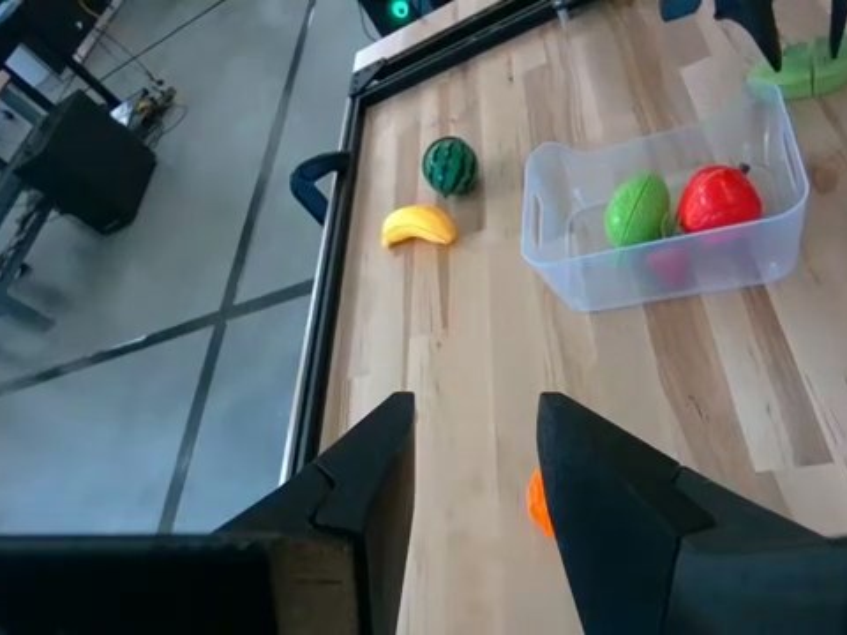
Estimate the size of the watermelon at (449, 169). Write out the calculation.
Actual size ≈ 6.2 cm
Opposite edges: (449, 136), (449, 194)
Size in pixels = 194 - 136 = 58 px
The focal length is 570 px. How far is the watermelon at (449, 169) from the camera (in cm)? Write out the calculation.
Distance = focal length * actual size / size in pixels = 570 * 6.2 / 58 = 60.9 cm
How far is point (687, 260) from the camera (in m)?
0.41
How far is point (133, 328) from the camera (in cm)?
261.5
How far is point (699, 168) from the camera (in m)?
0.51
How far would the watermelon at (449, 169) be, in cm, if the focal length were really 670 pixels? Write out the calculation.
Distance = focal length * actual size / size in pixels = 670 * 6.2 / 58 = 71.6 cm
